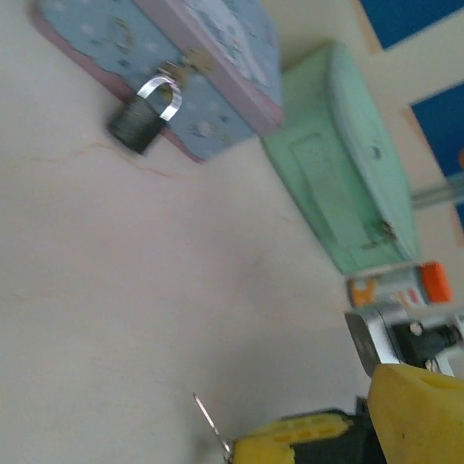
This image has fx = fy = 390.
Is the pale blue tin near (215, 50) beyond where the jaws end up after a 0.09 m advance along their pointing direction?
Yep
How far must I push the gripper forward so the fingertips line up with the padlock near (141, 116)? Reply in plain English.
It's 0.191 m.
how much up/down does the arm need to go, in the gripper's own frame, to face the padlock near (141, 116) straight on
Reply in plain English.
Roughly 0.034 m up.
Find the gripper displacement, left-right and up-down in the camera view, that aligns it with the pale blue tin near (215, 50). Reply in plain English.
0.021 m to the right and 0.072 m up should do it.
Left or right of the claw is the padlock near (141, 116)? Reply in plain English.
Left, judging by the image.
